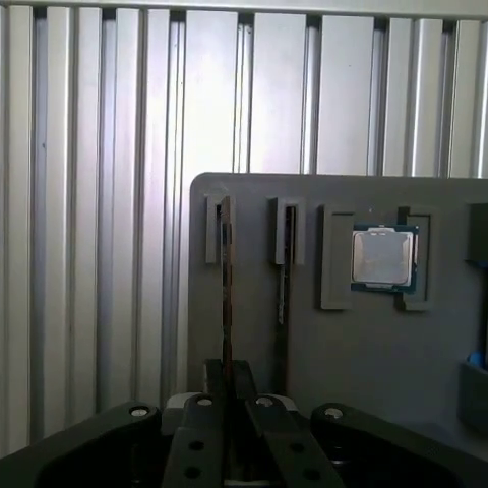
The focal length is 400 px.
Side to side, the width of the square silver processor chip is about 3.2 cm.
